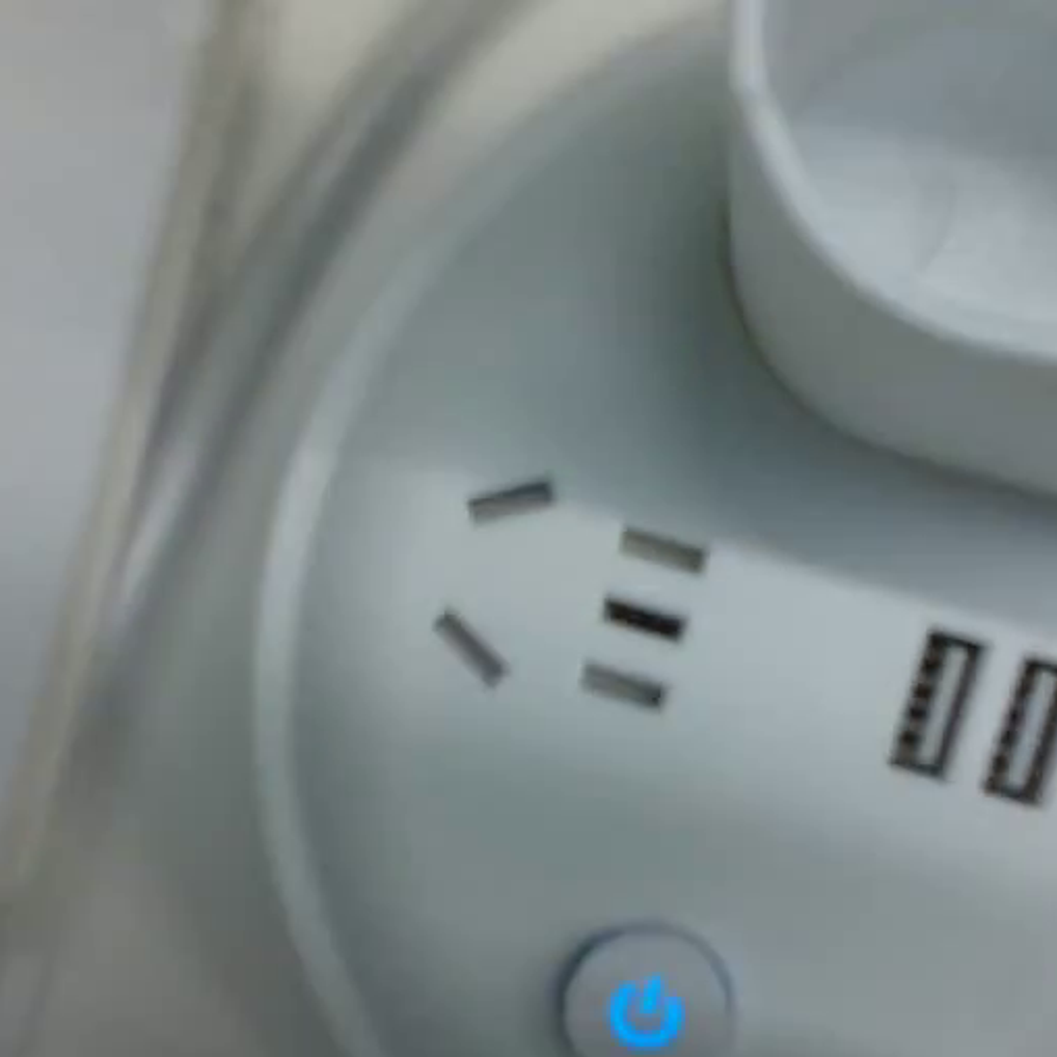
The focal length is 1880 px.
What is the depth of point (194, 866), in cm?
20.5
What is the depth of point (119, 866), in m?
0.205
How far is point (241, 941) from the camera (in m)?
0.205
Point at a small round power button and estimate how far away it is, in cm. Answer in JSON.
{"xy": [651, 1014], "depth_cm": 16.9}
